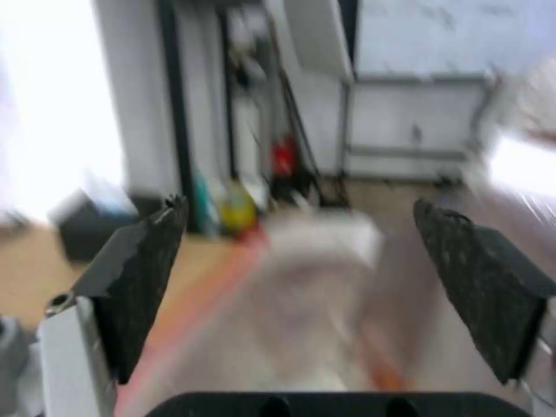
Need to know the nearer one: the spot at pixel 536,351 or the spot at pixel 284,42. The spot at pixel 536,351
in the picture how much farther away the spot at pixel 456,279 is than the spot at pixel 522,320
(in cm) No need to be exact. 3 cm
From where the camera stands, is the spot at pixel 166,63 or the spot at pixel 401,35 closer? The spot at pixel 166,63
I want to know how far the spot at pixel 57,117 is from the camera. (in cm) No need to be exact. 64 cm
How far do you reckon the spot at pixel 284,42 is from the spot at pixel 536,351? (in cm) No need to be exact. 266 cm
